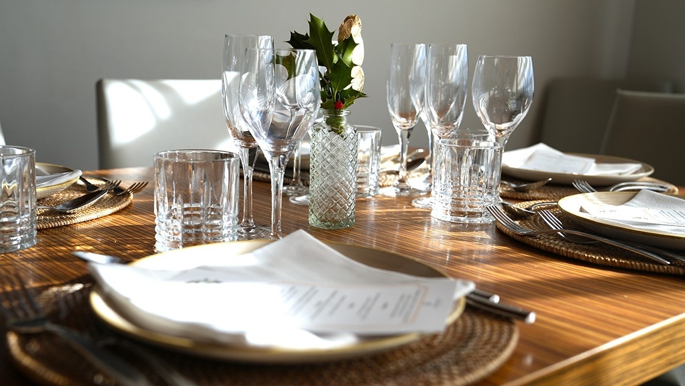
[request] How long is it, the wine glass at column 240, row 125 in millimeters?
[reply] 211 millimeters
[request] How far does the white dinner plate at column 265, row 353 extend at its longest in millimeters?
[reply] 271 millimeters
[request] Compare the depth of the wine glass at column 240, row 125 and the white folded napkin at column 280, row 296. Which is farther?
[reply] the wine glass
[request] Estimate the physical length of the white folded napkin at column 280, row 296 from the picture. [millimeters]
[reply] 285 millimeters
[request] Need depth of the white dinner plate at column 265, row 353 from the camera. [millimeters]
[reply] 726 millimeters
